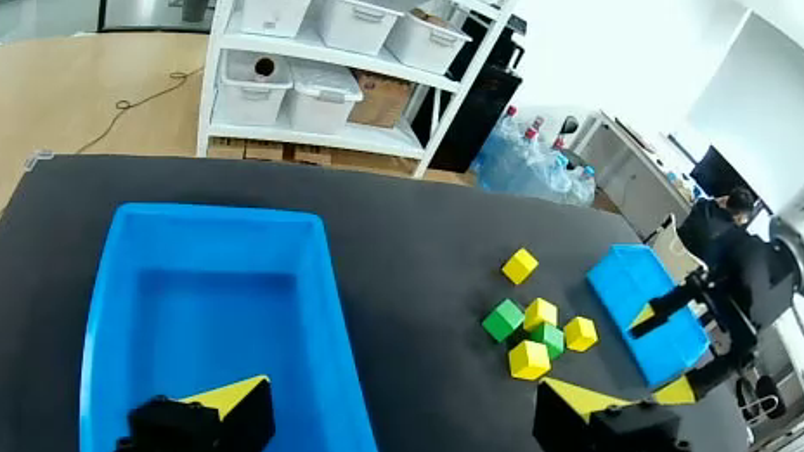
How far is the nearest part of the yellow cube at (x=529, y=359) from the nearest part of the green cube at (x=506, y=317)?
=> About 1.6 cm
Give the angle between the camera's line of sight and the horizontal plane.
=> About 38 deg
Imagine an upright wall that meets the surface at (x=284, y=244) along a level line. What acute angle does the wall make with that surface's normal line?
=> About 87 deg
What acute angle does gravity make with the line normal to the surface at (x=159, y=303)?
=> About 0 deg
